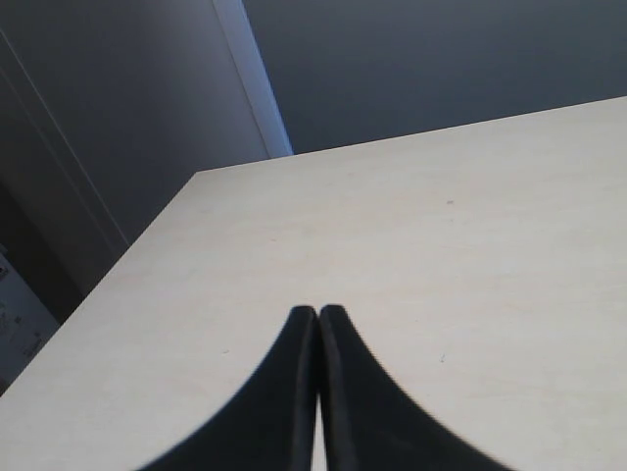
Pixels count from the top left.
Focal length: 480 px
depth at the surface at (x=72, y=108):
94 cm
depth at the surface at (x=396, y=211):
48 cm
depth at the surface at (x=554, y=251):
37 cm
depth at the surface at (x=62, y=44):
87 cm
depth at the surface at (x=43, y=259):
111 cm
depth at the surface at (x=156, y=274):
50 cm
